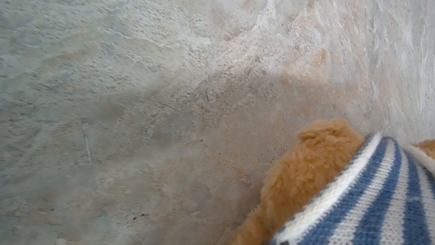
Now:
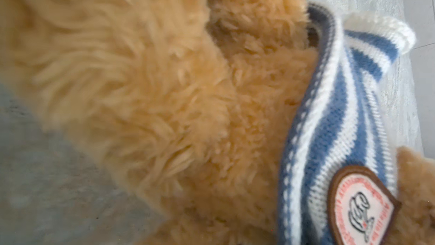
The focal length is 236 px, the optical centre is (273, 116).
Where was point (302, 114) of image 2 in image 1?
moved
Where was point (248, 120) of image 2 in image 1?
moved
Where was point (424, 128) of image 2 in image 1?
out of view
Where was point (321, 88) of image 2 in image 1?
moved
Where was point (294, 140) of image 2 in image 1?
moved
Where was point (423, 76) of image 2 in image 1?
out of view
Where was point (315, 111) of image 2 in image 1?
moved
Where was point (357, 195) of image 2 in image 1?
moved
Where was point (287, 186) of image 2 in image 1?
moved
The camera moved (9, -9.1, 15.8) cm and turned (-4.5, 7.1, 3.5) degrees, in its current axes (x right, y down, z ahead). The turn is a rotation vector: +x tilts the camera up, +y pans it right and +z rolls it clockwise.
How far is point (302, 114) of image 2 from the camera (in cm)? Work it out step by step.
Same point in image 1: it moved, so can't triangulate
Estimated depth ≈ 8.3 cm
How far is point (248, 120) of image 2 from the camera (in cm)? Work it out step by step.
Same point in image 1: it moved, so can't triangulate
Estimated depth ≈ 9.0 cm
